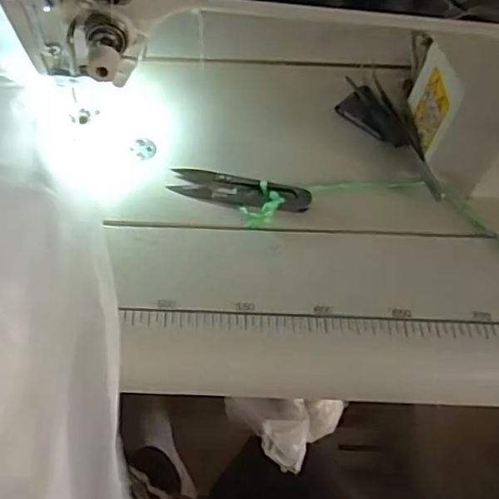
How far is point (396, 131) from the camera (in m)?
0.441
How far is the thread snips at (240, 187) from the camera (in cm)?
42.3
